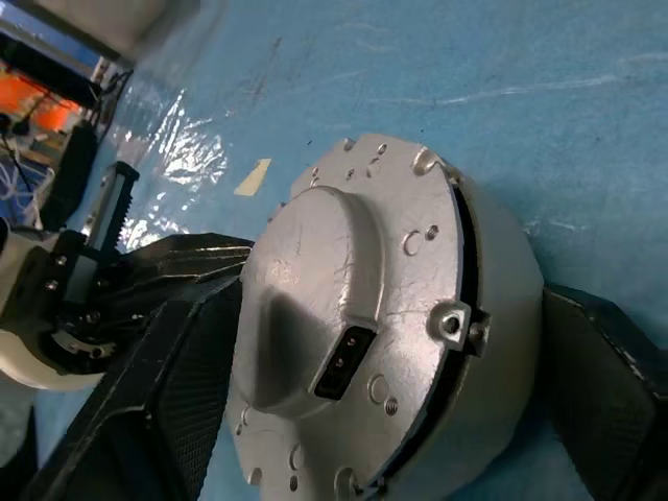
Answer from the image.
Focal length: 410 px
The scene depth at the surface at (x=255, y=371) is 0.10 meters.
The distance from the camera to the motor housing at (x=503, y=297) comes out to 0.08 meters.
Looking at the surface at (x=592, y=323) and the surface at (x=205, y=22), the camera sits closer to the surface at (x=592, y=323).
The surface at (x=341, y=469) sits 0.08 meters from the camera.
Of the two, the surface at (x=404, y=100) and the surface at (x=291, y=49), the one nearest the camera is the surface at (x=404, y=100).
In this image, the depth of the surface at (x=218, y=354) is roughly 0.09 meters.
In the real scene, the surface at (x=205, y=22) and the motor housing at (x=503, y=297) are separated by 0.53 meters, point to point.
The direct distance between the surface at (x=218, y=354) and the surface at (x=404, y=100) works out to 0.13 meters.
